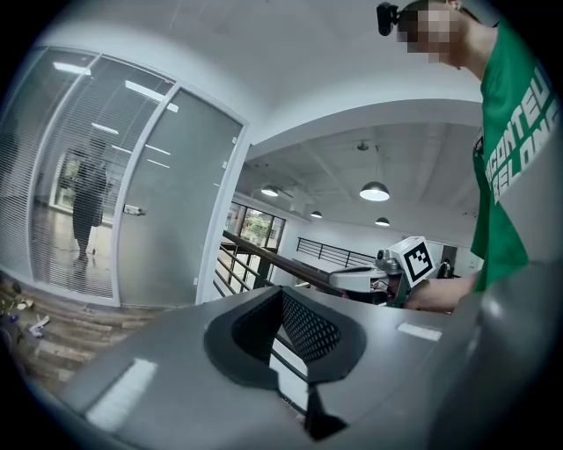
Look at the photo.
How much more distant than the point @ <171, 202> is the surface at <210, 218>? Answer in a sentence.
How much farther the surface at <210, 218> is than the point @ <171, 202> from the camera: 0.3 metres.

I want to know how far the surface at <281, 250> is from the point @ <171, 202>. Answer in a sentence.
As the crow flies, the surface at <281, 250> to the point @ <171, 202> is 6.6 metres.

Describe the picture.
A fisheye view shows a dark gripper in front, a person in green holding a device with a black-and-white marker at the right, and frosted glass panels at the left.

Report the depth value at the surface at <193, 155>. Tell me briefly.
The surface at <193, 155> is at a depth of 1.1 metres.

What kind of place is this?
It is an indoor space with glass partitions, a wood-look floor and a white ceiling.

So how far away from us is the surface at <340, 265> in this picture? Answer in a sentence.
The surface at <340, 265> has a depth from the camera of 6.1 metres.

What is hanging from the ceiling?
Dome-shaped lamps

